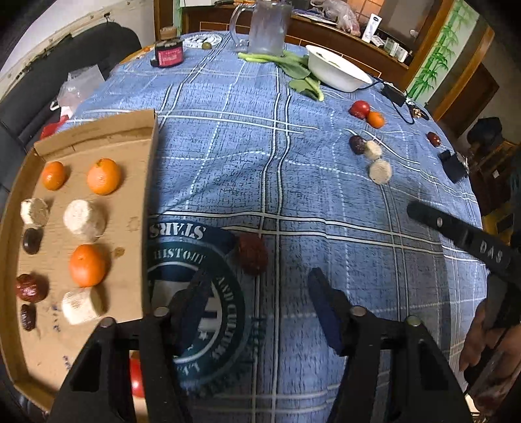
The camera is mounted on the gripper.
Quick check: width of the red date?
Roughly 2.4 centimetres
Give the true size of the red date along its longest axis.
Roughly 3.3 centimetres
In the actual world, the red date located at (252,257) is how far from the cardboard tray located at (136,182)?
Roughly 13.5 centimetres
